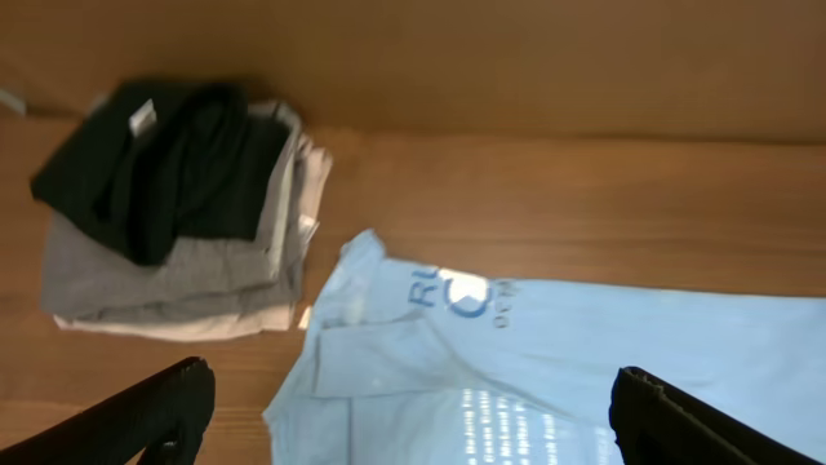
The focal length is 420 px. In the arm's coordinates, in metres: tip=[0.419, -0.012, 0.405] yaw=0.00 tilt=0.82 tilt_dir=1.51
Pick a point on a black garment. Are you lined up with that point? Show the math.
Black garment: at (164, 185)
Going straight down, the gripper lands at: (389, 388)
Offset right in the picture: about -0.228 m
Offset up in the picture: about 0.184 m
Picture right, in the arm's axes = (cos(yaw), sin(yaw)) = (cos(0.00), sin(0.00)) = (1.000, 0.000)
Picture up, in the arm's axes = (-sin(yaw), cos(yaw)) = (0.000, 1.000)
Move = offset right * picture right + offset up * picture up = -0.228 * (1.000, 0.000) + 0.184 * (0.000, 1.000) = (-0.228, 0.184) m
Goal = tip + move = (0.419, -0.012) + (-0.228, 0.184) = (0.191, 0.172) m
Distance to move = sqrt((-0.228)^2 + 0.184^2) = 0.293 m
Lined up (within 0.02 m)? 0.293 >= 0.02, so no
